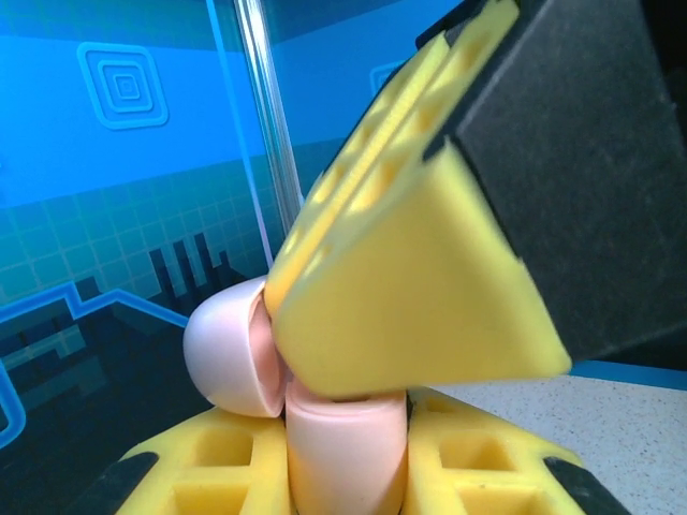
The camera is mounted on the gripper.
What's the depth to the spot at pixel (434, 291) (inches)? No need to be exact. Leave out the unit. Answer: 2
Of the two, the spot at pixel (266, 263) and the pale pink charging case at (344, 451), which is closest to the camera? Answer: pale pink charging case at (344, 451)
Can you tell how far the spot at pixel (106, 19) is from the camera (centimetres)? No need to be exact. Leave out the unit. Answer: 58
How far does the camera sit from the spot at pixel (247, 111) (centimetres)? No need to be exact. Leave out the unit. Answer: 80
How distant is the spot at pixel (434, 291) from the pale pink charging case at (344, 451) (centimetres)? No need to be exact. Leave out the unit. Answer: 3
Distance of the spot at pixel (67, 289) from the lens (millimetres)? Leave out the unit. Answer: 539
